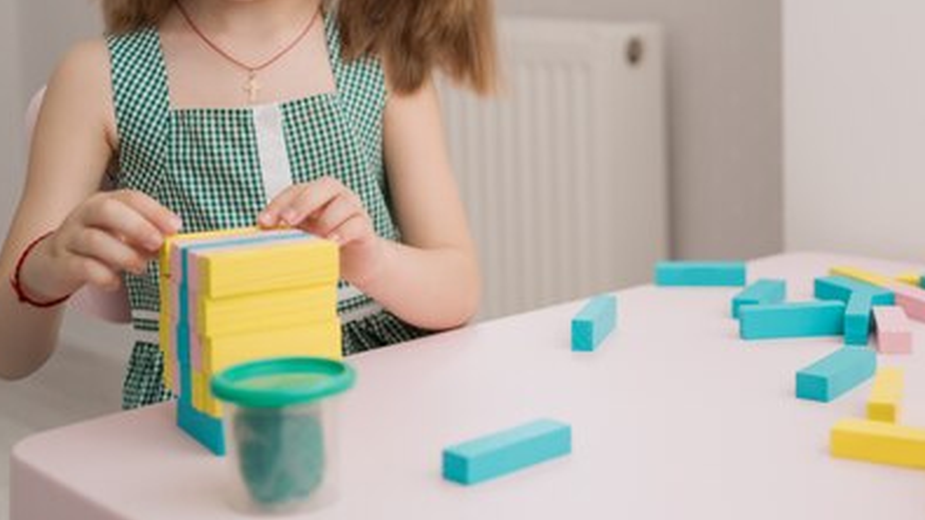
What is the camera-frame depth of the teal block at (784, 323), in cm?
102.0
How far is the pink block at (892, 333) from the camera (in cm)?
97.8
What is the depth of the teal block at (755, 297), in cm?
110.6
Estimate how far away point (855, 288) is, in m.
1.11
